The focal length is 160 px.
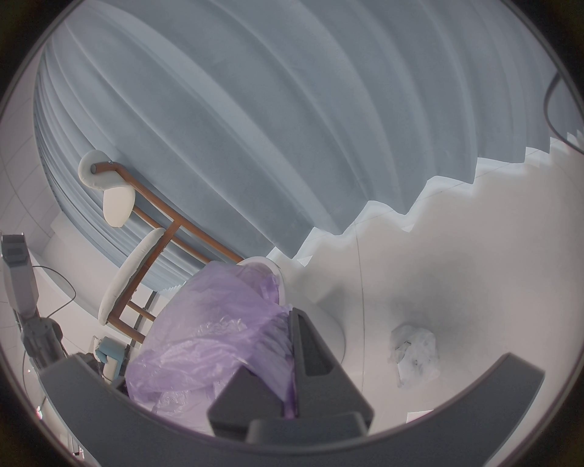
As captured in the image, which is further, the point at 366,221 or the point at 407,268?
the point at 366,221

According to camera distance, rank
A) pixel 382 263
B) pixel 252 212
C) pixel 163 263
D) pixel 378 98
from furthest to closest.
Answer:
pixel 163 263
pixel 252 212
pixel 382 263
pixel 378 98

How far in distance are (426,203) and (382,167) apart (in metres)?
0.171

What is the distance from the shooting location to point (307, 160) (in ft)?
1.100

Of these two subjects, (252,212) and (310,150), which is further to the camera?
(252,212)

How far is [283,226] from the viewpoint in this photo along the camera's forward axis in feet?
1.630

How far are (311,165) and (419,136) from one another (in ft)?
0.799

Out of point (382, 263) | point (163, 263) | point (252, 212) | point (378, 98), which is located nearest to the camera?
point (378, 98)

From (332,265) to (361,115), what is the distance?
0.387 metres

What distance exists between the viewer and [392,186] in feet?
1.055

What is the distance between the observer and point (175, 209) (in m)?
0.464

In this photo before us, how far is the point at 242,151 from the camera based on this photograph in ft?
1.216

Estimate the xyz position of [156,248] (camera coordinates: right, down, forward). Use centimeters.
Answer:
(-46.6, 5.0, 44.1)

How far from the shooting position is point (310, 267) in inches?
19.92

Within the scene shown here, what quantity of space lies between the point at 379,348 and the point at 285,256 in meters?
0.457

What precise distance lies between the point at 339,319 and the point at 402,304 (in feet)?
0.476

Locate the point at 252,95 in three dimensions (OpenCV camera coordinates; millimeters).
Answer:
(-75, -267, 237)

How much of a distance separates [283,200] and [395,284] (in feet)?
1.211

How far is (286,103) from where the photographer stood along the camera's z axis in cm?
26.6

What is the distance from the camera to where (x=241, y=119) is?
0.276 metres

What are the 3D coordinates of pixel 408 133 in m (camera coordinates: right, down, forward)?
(0.224, -0.194, 0.227)

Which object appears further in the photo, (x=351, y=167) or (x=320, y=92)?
(x=351, y=167)

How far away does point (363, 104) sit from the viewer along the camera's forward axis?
226mm
